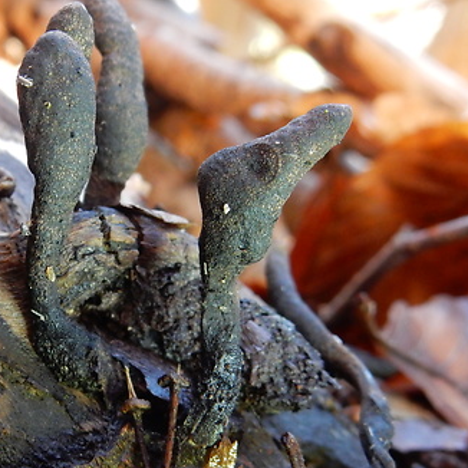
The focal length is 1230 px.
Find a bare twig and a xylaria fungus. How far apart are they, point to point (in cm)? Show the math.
Bare twig: pixel (171, 419), depth ≈ 15.5 cm
Xylaria fungus: pixel (58, 197), depth ≈ 14.8 cm
Gap in the image plane ≈ 3.1 cm
Depth gap = 15.5 − 14.8 = 0.7 cm
Straight-line distance = √(gap in the image plane² + depth gap²) = √(3.1² + 0.7²) = 3.2 cm
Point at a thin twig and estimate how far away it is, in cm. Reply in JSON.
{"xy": [137, 422], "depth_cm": 15.6}
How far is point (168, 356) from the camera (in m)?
0.162
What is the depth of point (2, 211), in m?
0.179
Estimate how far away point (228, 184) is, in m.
0.146
